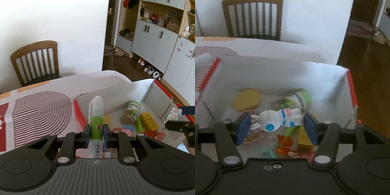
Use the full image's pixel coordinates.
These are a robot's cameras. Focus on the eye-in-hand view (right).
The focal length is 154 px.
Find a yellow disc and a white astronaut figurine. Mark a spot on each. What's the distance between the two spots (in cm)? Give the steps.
Yellow disc: at (246, 99), depth ≈ 35.0 cm
White astronaut figurine: at (279, 119), depth ≈ 14.1 cm
Gap across the image ≈ 7.4 cm
Depth gap = 35.0 − 14.1 = 20.9 cm
Distance = √(gap across the image² + depth gap²) = √(7.4² + 20.9²) = 22.2 cm
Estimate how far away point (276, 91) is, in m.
0.369
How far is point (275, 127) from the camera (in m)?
0.141
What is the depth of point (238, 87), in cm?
37.7
